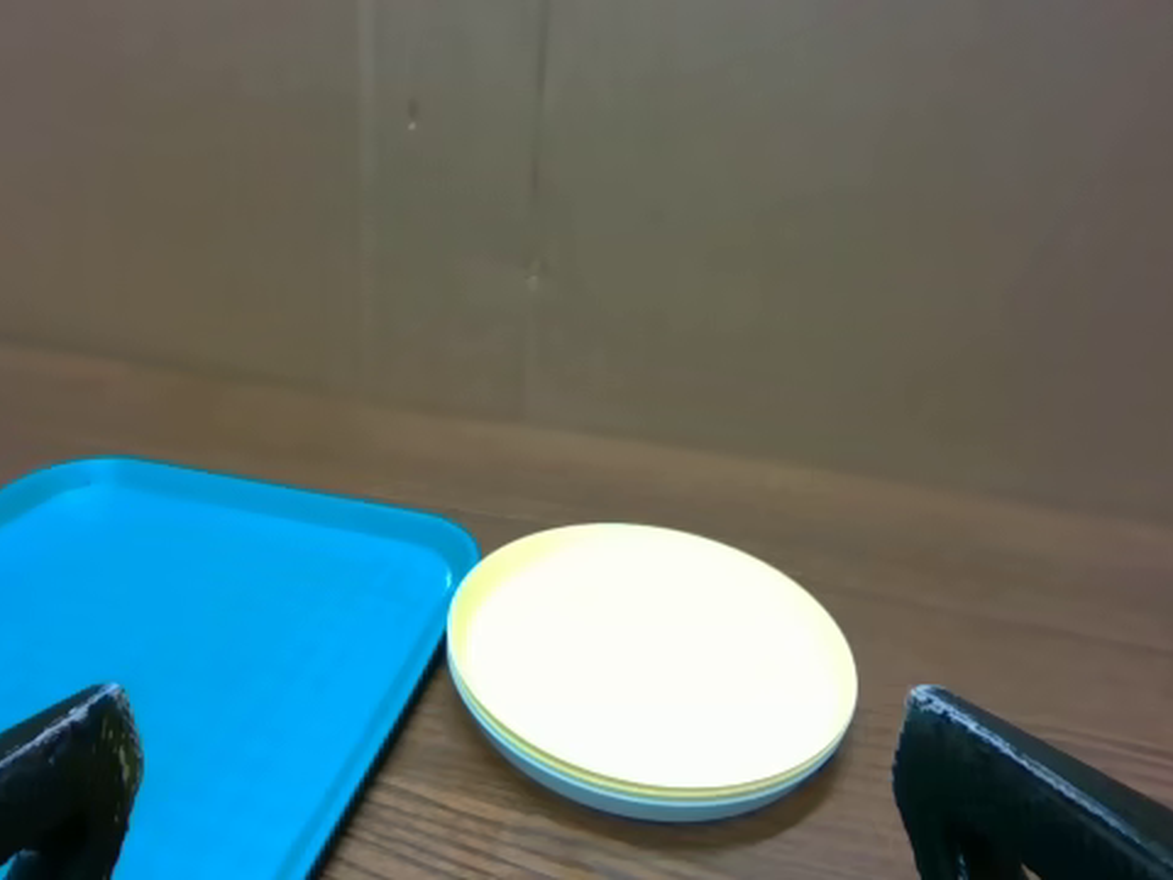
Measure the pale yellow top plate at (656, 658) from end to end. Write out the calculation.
Physical size ≈ 17.6 cm
Edges: (448, 636), (854, 710)
Size in pixels = sqrt((854 - 448)^2 + (710 - 636)^2) = 413 px
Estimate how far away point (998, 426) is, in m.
0.56
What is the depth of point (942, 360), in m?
0.56
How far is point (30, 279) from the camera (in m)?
0.77
